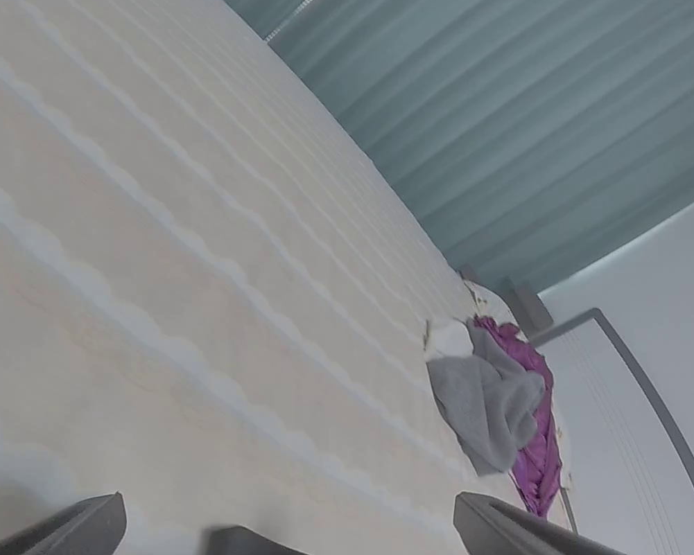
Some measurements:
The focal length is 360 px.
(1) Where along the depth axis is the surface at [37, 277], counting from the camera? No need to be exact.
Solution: around 11cm
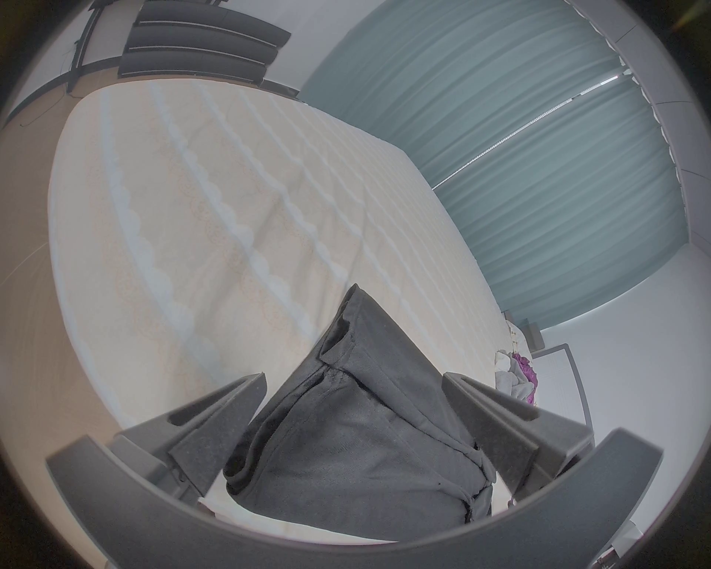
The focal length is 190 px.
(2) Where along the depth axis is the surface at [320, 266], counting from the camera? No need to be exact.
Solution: around 20cm
